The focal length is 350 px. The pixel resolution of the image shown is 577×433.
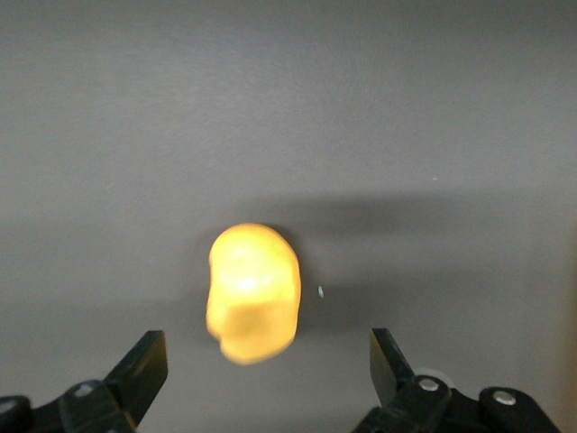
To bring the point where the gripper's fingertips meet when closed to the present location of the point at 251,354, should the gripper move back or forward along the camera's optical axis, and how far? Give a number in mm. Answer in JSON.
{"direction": "forward", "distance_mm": 64}

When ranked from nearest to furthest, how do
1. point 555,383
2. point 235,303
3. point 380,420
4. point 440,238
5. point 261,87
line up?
point 380,420 → point 235,303 → point 261,87 → point 440,238 → point 555,383

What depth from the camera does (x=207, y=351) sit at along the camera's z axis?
0.269 meters

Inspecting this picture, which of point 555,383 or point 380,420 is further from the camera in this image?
point 555,383

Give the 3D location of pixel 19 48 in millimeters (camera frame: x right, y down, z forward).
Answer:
(-180, -114, 230)

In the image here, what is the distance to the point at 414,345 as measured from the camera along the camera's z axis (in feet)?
0.892

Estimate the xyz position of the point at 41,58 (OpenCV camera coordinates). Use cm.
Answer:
(-16.7, -10.8, 23.1)

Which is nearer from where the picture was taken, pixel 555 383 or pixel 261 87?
pixel 261 87

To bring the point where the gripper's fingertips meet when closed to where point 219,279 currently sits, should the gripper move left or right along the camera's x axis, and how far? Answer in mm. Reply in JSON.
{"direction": "left", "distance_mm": 34}

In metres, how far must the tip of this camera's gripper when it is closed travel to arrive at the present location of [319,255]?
0.105

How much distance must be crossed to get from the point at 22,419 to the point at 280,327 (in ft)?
0.478

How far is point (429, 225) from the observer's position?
0.256 meters

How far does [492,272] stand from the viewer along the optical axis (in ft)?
0.863

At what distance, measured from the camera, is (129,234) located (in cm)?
25.2

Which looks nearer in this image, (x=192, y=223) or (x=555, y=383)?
(x=192, y=223)

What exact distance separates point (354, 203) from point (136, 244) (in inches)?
6.35

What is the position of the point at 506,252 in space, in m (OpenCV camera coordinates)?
(0.161, 0.024, 0.260)

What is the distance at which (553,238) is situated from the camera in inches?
10.21

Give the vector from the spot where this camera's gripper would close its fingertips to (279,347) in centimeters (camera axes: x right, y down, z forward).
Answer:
(0.2, 2.2, 6.6)

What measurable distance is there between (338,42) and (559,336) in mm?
280

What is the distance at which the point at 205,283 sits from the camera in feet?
0.853

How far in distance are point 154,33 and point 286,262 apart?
174 millimetres

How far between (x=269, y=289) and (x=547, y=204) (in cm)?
21.3

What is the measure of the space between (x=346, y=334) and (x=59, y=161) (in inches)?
9.58

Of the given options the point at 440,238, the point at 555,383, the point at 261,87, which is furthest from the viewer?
the point at 555,383

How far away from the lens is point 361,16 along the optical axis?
0.231 meters

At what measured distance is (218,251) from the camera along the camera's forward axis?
220 mm
